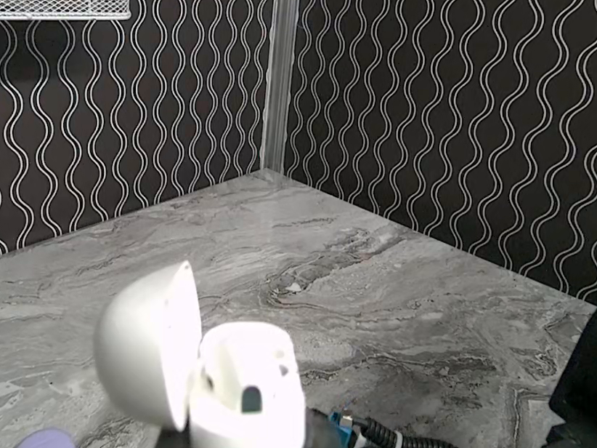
To tow the lid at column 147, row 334 toward the nearer side edge of the picture, do you pull it right? Return JSON.
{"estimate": "no"}

Suppose the lens faces north horizontally: is the lid more to the east or west of the image centre? Return JSON.
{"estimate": "west"}

